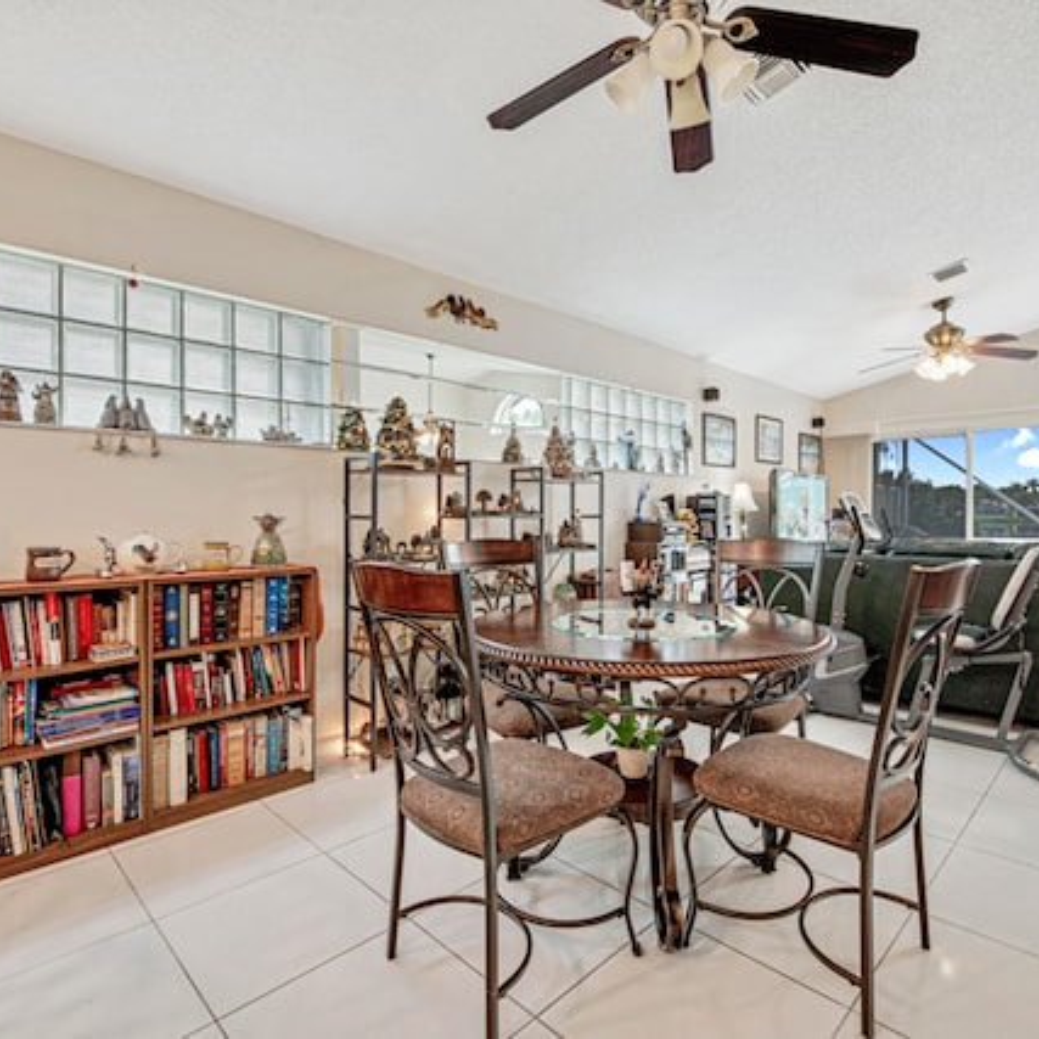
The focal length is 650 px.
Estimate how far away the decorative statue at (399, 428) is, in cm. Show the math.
Edge pixels: (396, 396), (400, 461)
Actual span ≈ 31.8 cm
Span in pixels = √((400 − 396)² + (461 − 396)²) = 65 px
Depth = focal length × actual span / span in pixels = 650 × 31.8 / 65 = 318.0 cm
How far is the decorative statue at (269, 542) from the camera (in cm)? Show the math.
Edge pixels: (268, 512), (268, 565)
Actual span ≈ 23.1 cm
Span in pixels = 565 − 512 = 53 px
Depth = focal length × actual span / span in pixels = 650 × 23.1 / 53 = 283.3 cm
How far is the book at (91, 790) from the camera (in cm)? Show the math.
Edge pixels: (91, 751), (92, 829)
Actual span ≈ 27.1 cm
Span in pixels = √((92 − 91)² + (829 − 751)²) = 78 px
Depth = focal length × actual span / span in pixels = 650 × 27.1 / 78 = 225.8 cm
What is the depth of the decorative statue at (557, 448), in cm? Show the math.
Edge pixels: (555, 425), (562, 478)
Actual span ≈ 33.9 cm
Span in pixels = √((562 − 555)² + (478 − 425)²) = 53 px
Depth = focal length × actual span / span in pixels = 650 × 33.9 / 53 = 415.8 cm
